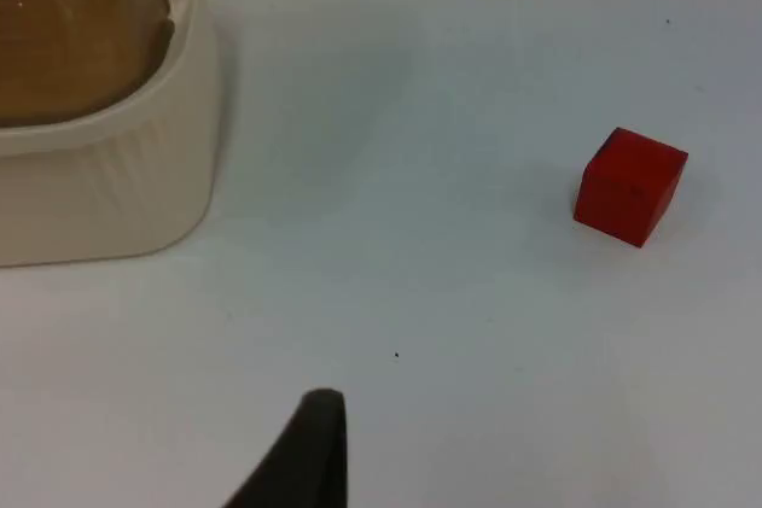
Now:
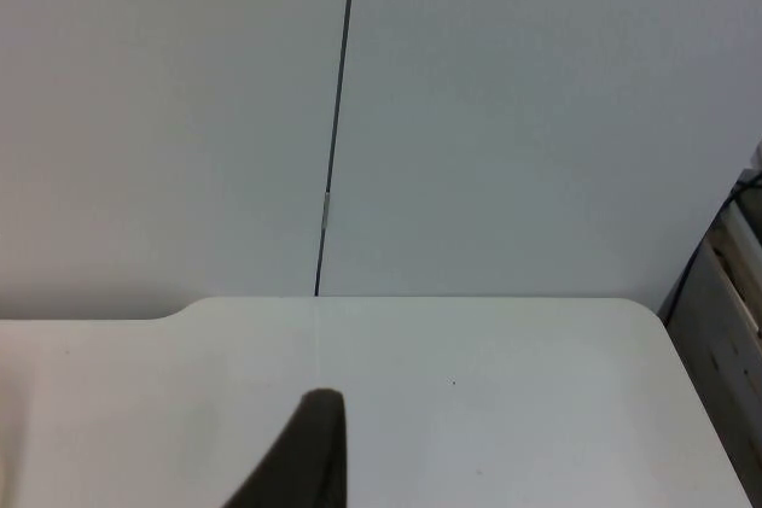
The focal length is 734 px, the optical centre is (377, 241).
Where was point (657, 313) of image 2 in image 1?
out of view
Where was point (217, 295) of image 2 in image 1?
out of view
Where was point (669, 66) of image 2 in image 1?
out of view
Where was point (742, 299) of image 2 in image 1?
out of view
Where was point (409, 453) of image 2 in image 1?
[619, 75]
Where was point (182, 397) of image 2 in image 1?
[380, 38]
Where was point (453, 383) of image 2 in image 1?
[668, 21]
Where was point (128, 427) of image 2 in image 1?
[330, 59]
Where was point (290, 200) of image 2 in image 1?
out of view
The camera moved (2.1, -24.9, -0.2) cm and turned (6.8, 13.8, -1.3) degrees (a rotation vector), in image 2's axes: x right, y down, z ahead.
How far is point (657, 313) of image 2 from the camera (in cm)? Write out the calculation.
In image 1: out of view, so can't triangulate
Estimated depth ≈ 88.7 cm
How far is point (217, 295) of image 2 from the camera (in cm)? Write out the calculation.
In image 1: out of view, so can't triangulate
Estimated depth ≈ 76.6 cm
